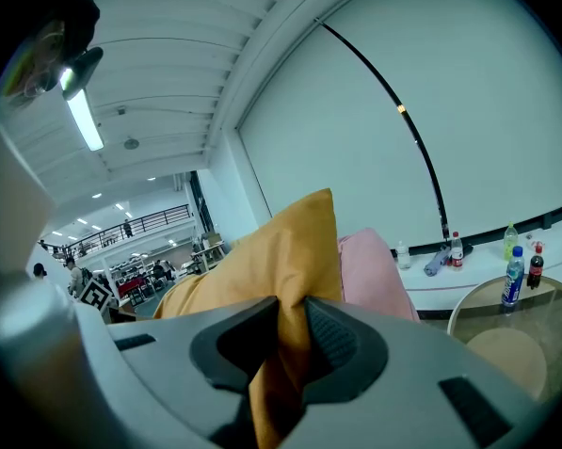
What distance is the spot at (271, 175) from the camera at, in feet? Number only.
6
Okay, the spot at (288, 98) versus the pink seat seen at (375, 267): which one's closer to the camera?
pink seat seen at (375, 267)
Depth comparison between the spot at (357, 237) and the spot at (373, 295): which is farther?
spot at (357, 237)
Distance of the spot at (267, 119) from the lens, in feet? Number only.
5
